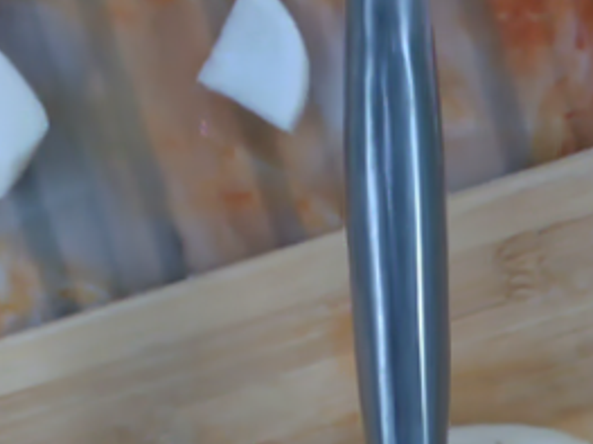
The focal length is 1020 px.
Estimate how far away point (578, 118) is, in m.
0.331
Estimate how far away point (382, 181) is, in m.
0.153
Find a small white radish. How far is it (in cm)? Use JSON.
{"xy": [258, 66], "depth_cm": 33.1}
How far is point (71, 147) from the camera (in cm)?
34.0
